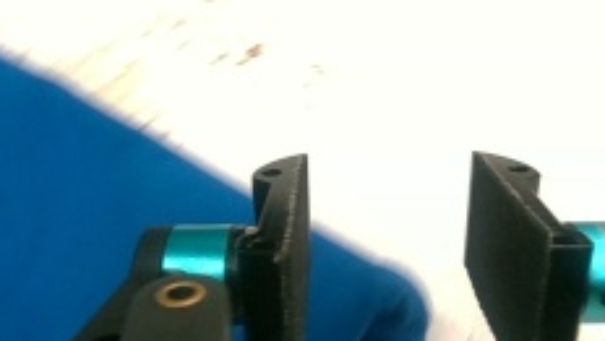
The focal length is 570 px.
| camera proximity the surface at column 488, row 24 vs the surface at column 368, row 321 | the surface at column 368, row 321 |
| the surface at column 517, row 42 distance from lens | 23.6 cm |
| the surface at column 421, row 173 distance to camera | 19.7 cm |
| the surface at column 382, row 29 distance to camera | 25.2 cm |
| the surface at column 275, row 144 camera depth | 21.4 cm |
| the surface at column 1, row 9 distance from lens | 29.9 cm |
